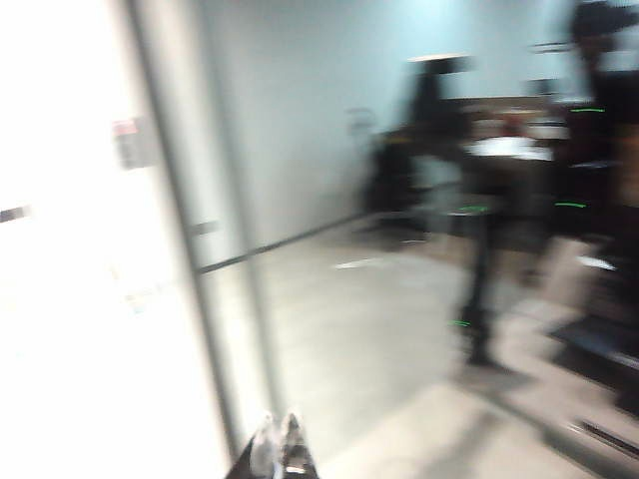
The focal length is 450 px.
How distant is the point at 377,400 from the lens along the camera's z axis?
1.075 meters

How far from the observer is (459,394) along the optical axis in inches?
41.20

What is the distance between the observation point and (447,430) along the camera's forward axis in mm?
948

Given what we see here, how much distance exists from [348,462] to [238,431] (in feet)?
0.810

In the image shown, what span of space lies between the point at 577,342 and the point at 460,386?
285mm

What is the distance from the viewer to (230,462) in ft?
2.616

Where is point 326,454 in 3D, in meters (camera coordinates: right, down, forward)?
(0.003, 0.435, 0.917)

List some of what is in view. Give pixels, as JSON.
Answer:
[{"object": "small sign", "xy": [127, 143]}]

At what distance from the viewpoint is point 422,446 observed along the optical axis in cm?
91.3

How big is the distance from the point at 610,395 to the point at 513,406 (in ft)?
0.666

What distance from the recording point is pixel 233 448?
0.789 metres

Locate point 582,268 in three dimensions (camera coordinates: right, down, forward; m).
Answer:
(0.723, 0.087, 1.283)

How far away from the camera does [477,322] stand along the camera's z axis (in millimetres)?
1049

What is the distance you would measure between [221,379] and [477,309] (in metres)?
0.605

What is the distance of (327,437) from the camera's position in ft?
3.159
